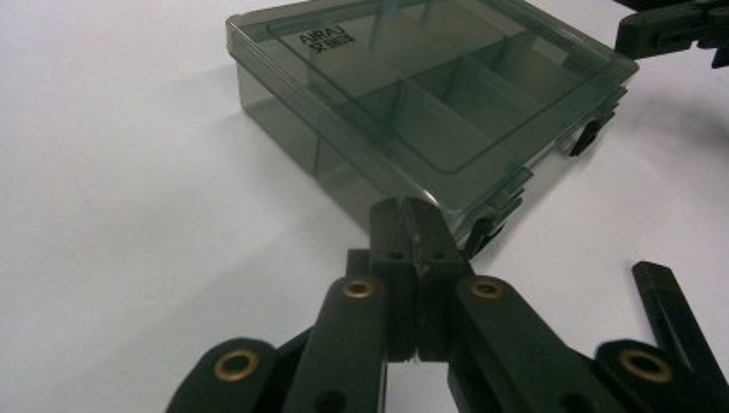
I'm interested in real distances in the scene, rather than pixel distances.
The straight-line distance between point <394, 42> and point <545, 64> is 3.5 inches.
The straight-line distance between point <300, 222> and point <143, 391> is 3.1 inches.
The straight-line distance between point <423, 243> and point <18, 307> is 5.1 inches.
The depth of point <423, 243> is 3.2 inches.
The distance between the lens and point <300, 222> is 6.2 inches.
